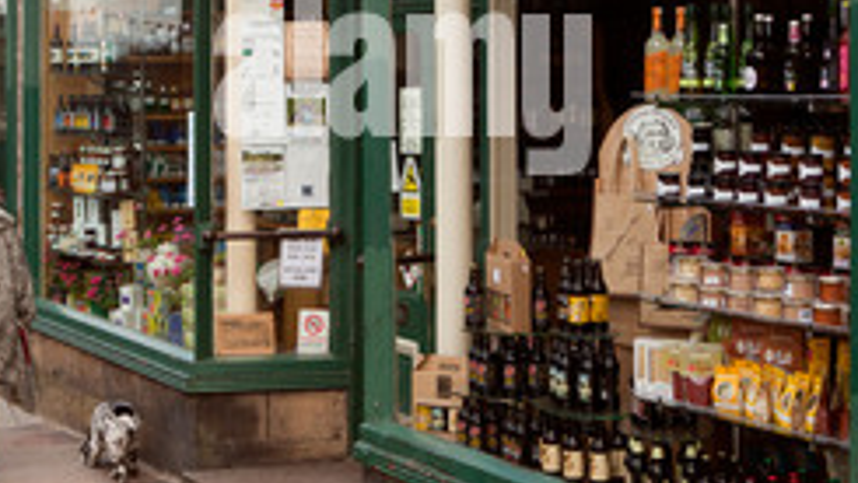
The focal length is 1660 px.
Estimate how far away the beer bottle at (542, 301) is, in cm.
695.3
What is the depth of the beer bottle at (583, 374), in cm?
649.4
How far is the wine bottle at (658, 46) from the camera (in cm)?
627.3
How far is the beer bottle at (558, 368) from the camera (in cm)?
662.7
